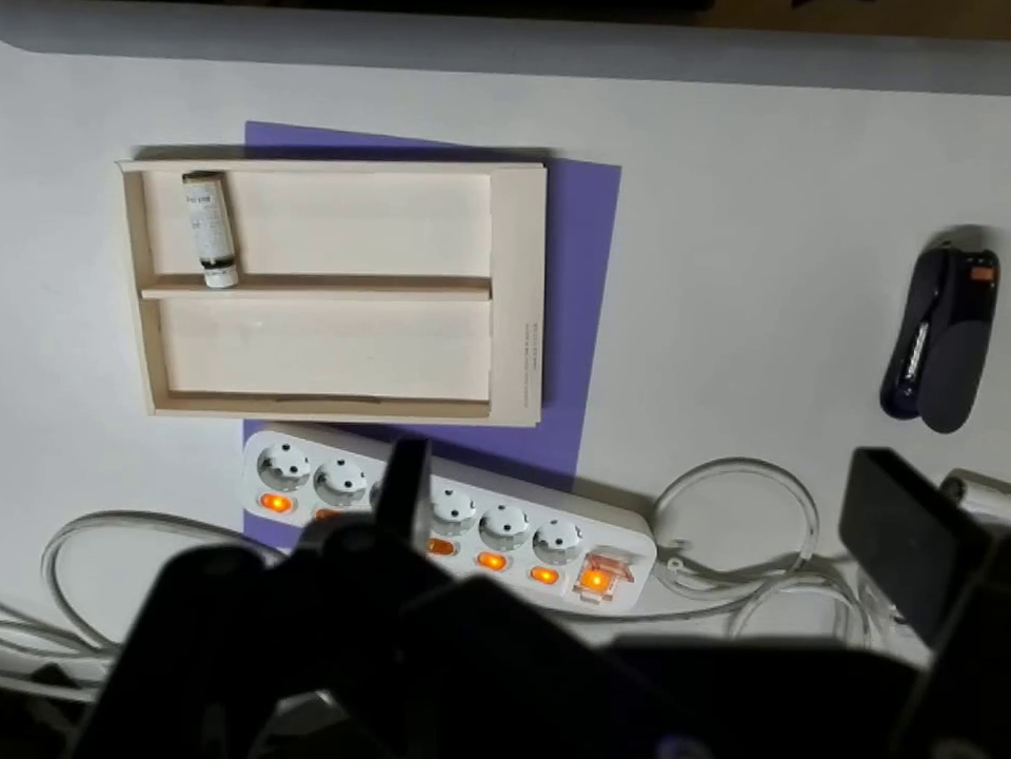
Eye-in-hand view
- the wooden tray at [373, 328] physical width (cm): 18.2
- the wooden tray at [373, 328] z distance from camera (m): 0.558
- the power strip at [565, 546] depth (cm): 59.2
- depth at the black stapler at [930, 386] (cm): 52.6
